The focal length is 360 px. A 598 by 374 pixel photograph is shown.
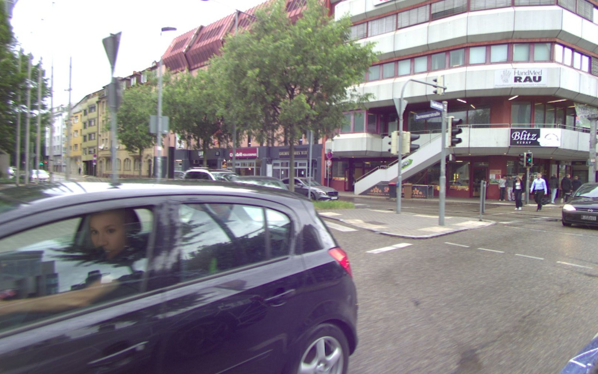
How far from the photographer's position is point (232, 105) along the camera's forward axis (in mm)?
20145

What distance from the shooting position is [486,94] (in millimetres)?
24045

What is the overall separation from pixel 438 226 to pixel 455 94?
17.3 m

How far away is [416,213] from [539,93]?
1624cm

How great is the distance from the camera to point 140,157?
5474 centimetres

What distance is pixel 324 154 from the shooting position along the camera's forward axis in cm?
3398

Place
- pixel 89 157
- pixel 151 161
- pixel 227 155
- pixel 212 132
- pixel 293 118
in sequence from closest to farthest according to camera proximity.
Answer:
pixel 293 118 < pixel 212 132 < pixel 227 155 < pixel 151 161 < pixel 89 157

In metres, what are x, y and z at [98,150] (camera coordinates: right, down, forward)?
(-37.42, -6.50, 66.63)

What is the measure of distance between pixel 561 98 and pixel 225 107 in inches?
887

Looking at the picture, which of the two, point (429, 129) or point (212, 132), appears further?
point (429, 129)

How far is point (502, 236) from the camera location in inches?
359

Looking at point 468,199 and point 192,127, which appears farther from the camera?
point 468,199

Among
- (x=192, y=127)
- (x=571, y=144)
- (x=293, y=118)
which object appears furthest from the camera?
(x=571, y=144)

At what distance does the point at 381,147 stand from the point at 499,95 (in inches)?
348

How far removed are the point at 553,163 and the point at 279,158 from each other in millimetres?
23871

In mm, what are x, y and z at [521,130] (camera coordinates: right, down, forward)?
(13876, -3401, 22934)

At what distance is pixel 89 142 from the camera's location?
69770mm

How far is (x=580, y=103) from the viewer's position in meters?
25.2

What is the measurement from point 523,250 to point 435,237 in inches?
75.6

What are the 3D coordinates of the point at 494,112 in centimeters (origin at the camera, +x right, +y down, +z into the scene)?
(1356, -498, 2554)

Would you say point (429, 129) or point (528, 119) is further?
point (429, 129)

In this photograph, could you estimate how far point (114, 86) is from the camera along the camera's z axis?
6.41m

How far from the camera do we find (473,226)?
1034 cm
